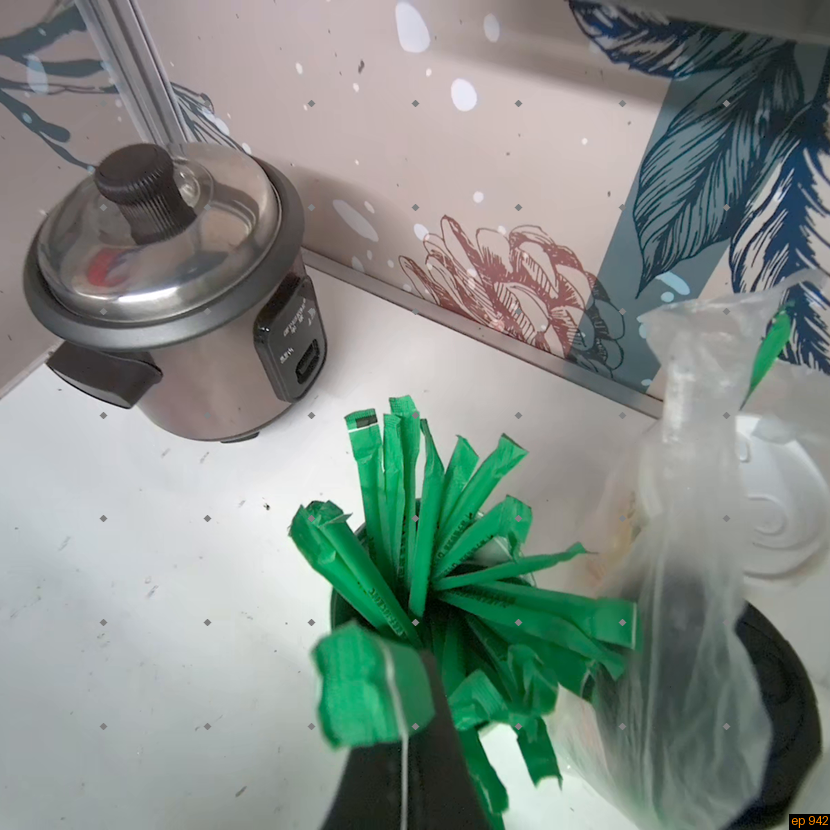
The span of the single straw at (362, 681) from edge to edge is 19 mm.
